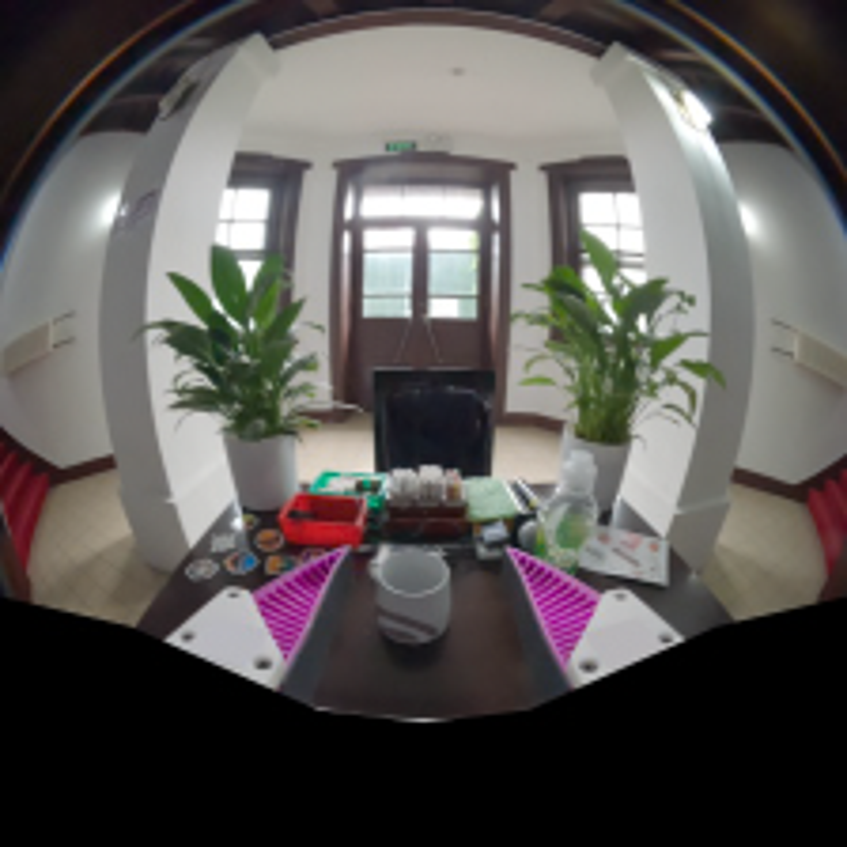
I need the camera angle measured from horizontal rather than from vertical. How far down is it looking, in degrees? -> 18 deg
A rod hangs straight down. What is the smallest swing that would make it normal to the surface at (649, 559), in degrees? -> 2 deg
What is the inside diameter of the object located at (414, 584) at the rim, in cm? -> 7.4 centimeters
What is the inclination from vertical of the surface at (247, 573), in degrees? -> 90 deg
